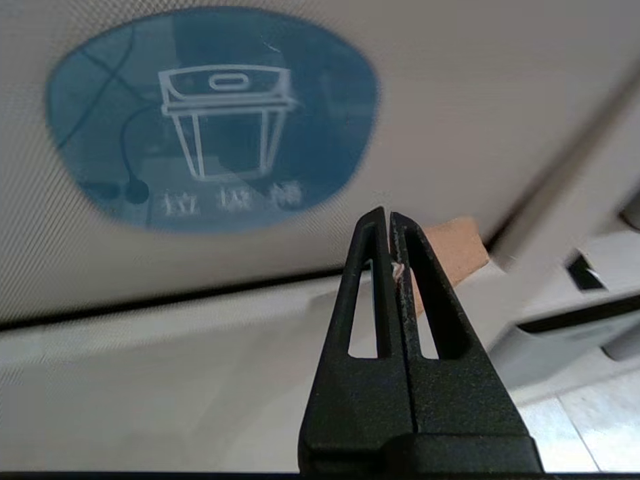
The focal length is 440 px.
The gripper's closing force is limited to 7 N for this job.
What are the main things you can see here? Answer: Black gripper, blue bin label, tan scrap, pale panels, tiled floor
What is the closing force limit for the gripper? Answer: The gripper's closing force is limited to 7 N.
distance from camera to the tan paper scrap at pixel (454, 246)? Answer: 169 mm.
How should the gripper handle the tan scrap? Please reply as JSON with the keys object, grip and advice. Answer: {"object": "tan scrap", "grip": "light pinch", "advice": "Hold it gently between the fingertips and move slowly so it doesn't slip or crumple."}
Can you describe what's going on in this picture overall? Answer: A black two-fingered gripper points toward a pale surface, with a tan, flat scrap at its fingertips. A blue rounded label with a white outline drawing of a bin and some characters sits at the upper left. The right side shows blurry pale structures with dark openings and a light tiled floor.
